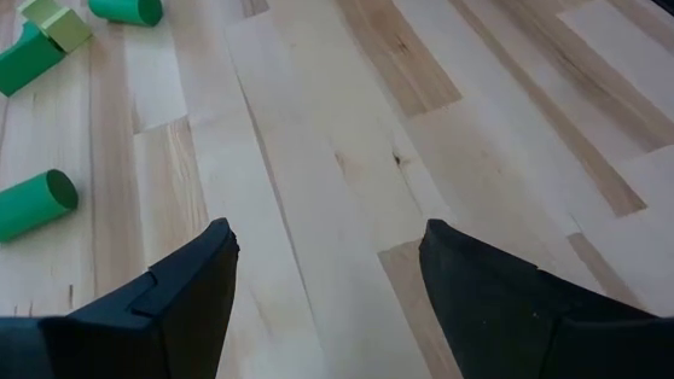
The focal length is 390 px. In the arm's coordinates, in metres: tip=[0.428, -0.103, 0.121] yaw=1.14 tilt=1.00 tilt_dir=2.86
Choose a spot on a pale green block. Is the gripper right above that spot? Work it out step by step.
Pale green block: pixel (65, 28)
Where the gripper would land: (362, 334)
Error right in the image ≈ -0.226 m
Error up in the image ≈ 0.257 m
Image right, in the arm's axes = (cos(yaw), sin(yaw)) = (cos(1.14), sin(1.14)) = (0.418, 0.909)
Image up, in the arm's axes = (-sin(yaw), cos(yaw)) = (-0.909, 0.418)
Move = error right × image right + error up × image up = -0.226 × (0.418, 0.909) + 0.257 × (-0.909, 0.418) = (-0.328, -0.098) m
New position = tip + move = (0.428, -0.103) + (-0.328, -0.098) = (0.100, -0.201) m
Distance to move = √((-0.328)² + (-0.098)²) = 0.342 m
Lined up (within 0.02 m)? 0.342 ≥ 0.02, so no
